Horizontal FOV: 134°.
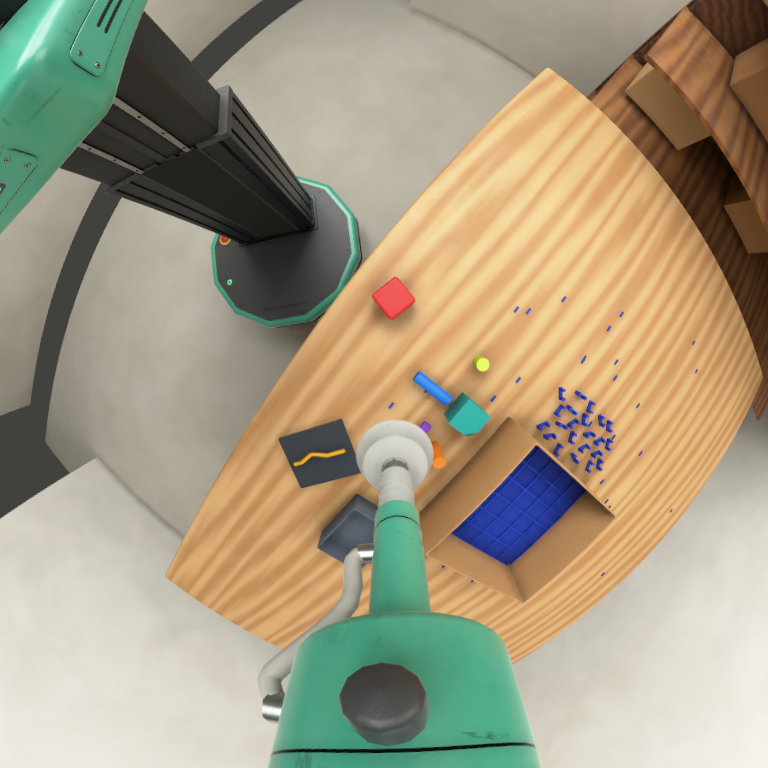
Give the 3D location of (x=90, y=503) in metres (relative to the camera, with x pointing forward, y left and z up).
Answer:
(1.238, 1.666, -0.678)

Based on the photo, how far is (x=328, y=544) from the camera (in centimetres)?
65.4

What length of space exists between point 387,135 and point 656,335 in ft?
4.161

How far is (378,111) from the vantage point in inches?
43.23

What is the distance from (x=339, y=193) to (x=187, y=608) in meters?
2.152

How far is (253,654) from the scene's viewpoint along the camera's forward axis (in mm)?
1233

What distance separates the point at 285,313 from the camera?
106.2 cm

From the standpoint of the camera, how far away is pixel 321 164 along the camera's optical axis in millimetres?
1162

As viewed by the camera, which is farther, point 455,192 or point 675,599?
point 675,599

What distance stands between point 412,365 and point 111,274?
1744 millimetres

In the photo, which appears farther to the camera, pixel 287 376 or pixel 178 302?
pixel 178 302

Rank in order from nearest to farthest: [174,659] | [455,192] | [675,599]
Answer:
[455,192], [675,599], [174,659]

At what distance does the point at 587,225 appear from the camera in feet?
1.731

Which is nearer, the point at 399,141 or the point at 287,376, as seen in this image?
the point at 287,376

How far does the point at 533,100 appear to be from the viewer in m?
0.466

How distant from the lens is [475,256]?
552 mm

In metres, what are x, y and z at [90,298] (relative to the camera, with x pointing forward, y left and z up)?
(1.285, 1.667, 0.486)

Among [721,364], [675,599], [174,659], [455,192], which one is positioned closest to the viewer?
[455,192]

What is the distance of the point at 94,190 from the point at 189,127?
5.871 ft

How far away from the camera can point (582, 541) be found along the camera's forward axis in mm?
552

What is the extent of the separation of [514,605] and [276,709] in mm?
983

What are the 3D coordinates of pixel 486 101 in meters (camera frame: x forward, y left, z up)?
(1.066, -0.476, 1.311)

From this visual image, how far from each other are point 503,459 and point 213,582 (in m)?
0.862
